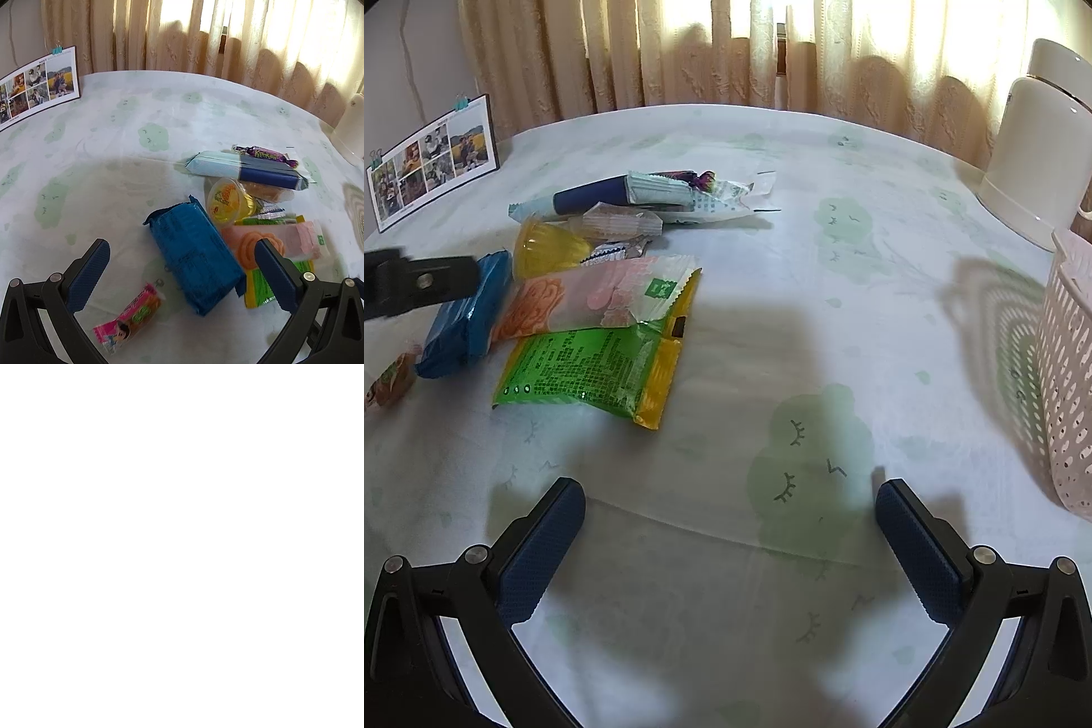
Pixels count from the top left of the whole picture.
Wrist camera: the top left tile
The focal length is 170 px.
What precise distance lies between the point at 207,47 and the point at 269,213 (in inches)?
30.62

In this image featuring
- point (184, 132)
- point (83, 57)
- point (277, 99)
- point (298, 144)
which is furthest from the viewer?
point (83, 57)

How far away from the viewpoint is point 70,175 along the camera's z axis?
182mm

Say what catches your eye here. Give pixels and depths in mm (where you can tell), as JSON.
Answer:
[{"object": "pink-and-orange packet", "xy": [272, 244]}, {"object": "silver-wrapped sweet", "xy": [270, 210], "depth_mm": 158}, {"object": "curtain", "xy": [211, 36]}, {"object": "purple candy", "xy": [264, 156], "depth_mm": 190}, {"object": "long pale-and-navy pack", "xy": [248, 169], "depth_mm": 151}, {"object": "blue pack", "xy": [197, 258], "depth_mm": 116}]

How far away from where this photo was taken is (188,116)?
28.5cm

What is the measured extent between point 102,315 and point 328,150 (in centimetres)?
49.7

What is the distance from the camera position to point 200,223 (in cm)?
13.5

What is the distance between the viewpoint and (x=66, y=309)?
0.135 ft

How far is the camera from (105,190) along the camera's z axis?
0.174 metres

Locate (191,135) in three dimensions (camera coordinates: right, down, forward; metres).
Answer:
(0.013, -0.068, 0.248)

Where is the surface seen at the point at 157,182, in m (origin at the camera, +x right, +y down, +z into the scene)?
(-0.027, 0.000, 0.188)

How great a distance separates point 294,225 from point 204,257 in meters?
0.095

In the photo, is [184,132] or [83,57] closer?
[184,132]

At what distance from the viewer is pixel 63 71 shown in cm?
27.0

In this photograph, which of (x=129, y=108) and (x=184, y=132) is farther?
(x=129, y=108)

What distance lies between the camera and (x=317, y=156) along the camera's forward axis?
27.1 cm

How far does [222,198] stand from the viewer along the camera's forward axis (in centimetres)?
15.5

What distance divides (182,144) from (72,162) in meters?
0.153
